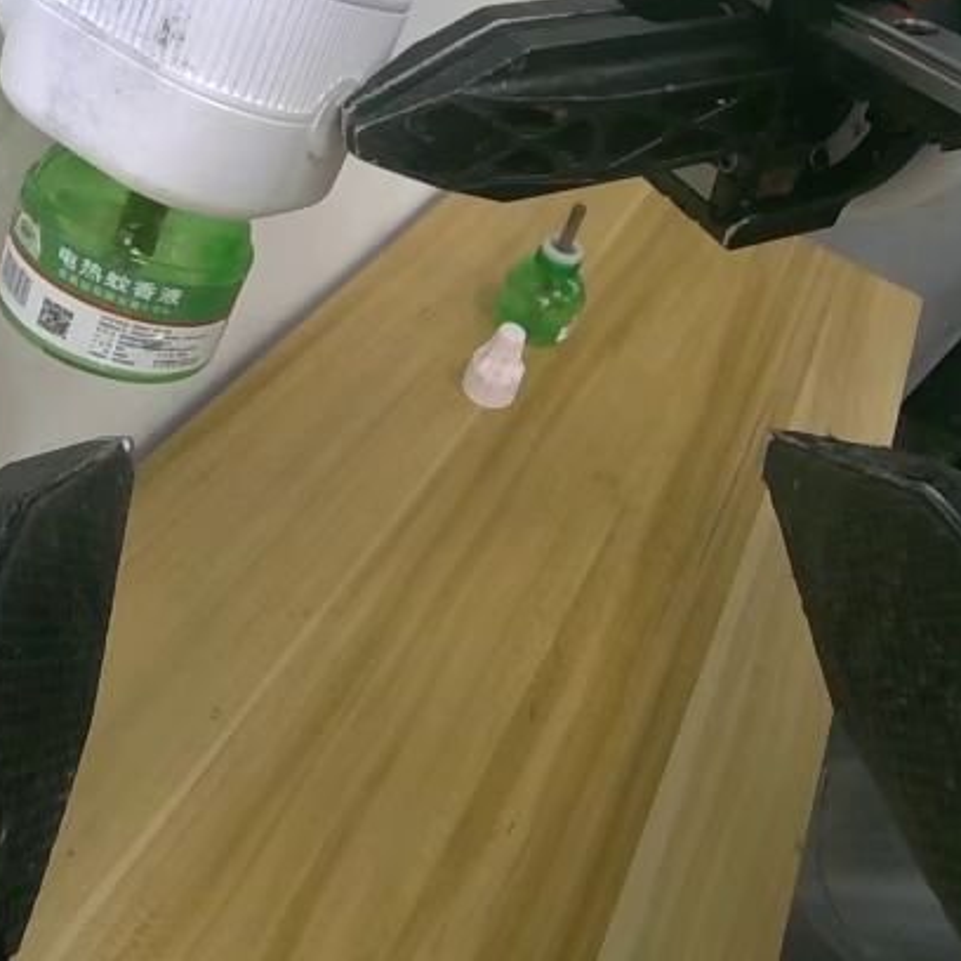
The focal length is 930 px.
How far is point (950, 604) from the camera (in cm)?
7.1
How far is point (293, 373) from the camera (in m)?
0.44
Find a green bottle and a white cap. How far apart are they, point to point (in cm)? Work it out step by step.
Green bottle: pixel (114, 279), depth: about 16.6 cm
White cap: pixel (498, 370), depth: about 44.4 cm
Difference across the image: about 10.6 cm
Depth difference = 44.4 - 16.6 = 27.8 cm
Distance = sqrt(difference across the image^2 + depth difference^2) = sqrt(10.6^2 + 27.8^2) = 29.8 cm
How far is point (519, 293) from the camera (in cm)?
49.0
